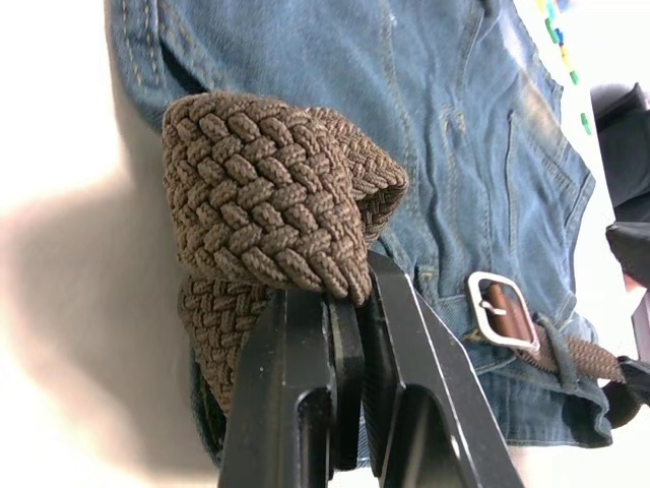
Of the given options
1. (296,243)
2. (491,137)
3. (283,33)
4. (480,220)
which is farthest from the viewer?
(491,137)

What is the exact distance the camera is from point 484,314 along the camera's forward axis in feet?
0.735

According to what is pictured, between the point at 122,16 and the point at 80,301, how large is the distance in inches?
3.58

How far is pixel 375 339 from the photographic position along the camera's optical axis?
0.211 ft

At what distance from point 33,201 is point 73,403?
53mm

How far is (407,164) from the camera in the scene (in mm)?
226

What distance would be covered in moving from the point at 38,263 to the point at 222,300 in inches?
2.07

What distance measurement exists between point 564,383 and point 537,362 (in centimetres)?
2.9

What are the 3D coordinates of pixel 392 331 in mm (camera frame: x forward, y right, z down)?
(63, 11, 14)

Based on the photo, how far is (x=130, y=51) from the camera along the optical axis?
12.7cm

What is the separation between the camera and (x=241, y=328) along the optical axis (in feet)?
0.289

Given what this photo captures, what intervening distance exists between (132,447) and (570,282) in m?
0.419

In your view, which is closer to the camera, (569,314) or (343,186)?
(343,186)

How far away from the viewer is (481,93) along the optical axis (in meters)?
0.326

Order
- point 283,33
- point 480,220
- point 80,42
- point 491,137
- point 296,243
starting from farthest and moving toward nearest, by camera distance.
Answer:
point 491,137
point 480,220
point 283,33
point 80,42
point 296,243

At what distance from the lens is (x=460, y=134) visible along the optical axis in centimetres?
28.2

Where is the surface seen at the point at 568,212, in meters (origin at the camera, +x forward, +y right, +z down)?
(0.426, 0.263, -0.034)

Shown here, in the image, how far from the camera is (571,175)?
0.429 m

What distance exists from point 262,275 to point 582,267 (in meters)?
0.473

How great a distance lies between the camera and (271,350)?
6.1cm

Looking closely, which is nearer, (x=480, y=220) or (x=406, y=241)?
(x=406, y=241)

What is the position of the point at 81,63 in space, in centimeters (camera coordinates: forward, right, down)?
(12.0, -7.3, -5.5)

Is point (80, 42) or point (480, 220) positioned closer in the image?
point (80, 42)
